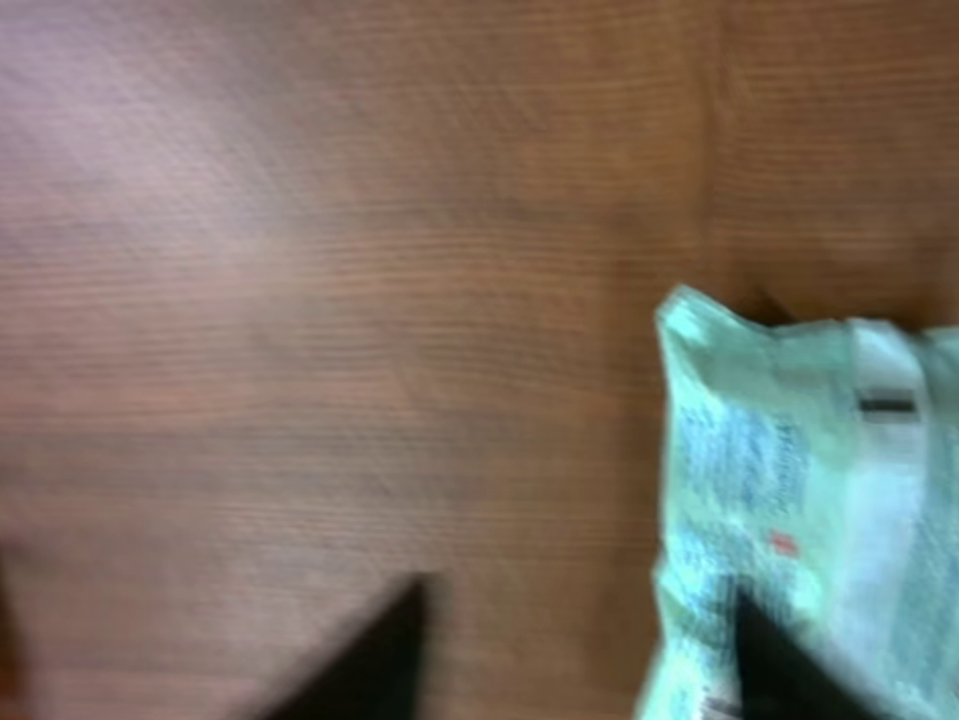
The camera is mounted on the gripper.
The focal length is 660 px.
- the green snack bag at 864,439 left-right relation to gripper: right
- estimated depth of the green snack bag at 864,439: 5.2 inches
